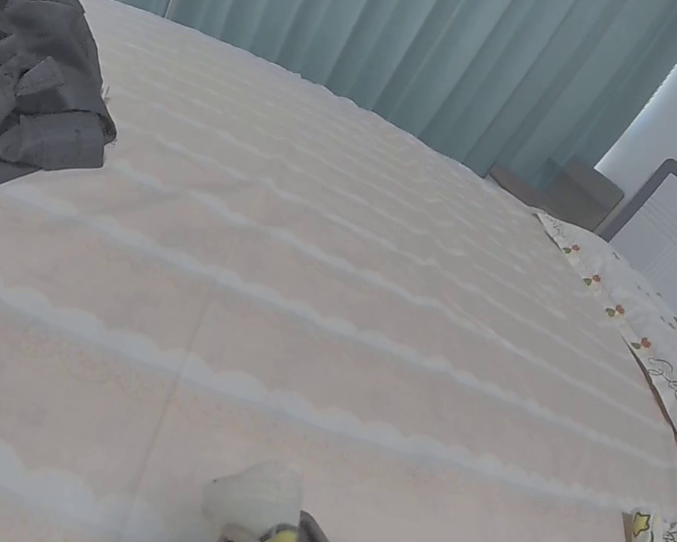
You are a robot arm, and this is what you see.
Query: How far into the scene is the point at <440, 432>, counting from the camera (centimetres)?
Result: 23.7 centimetres
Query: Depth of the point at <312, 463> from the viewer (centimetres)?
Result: 17.3 centimetres
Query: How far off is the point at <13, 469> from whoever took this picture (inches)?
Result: 3.9 inches
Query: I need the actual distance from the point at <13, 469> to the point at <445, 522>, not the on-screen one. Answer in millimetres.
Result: 207 millimetres
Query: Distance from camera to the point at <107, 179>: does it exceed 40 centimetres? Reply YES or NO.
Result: NO
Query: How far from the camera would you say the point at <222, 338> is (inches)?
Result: 7.9 inches
